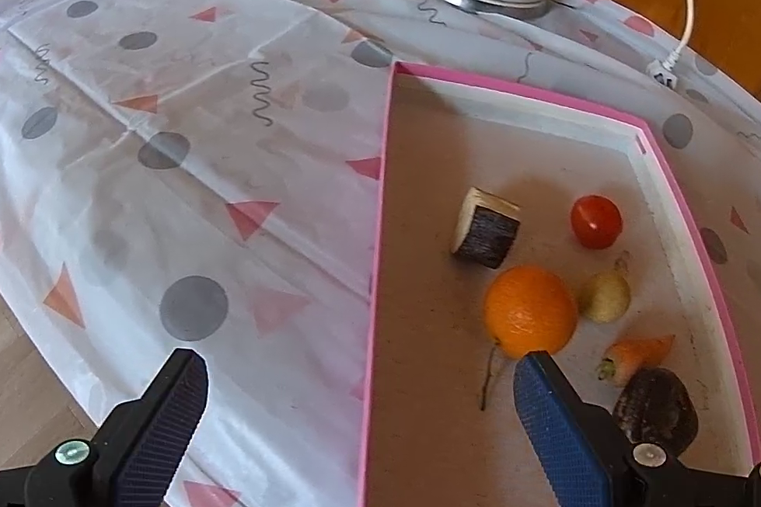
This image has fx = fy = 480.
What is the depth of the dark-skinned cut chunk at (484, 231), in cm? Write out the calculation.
Real size ~ 3.2 cm
Opposite edges: (474, 263), (496, 197)
Apparent size = sqrt((496 - 474)**2 + (263 - 197)**2) = 70 px
Depth = focal length * real size / apparent size = 480 * 3.2 / 70 = 21.9 cm
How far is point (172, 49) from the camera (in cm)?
32.4
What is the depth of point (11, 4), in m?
0.359
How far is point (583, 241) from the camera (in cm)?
24.3
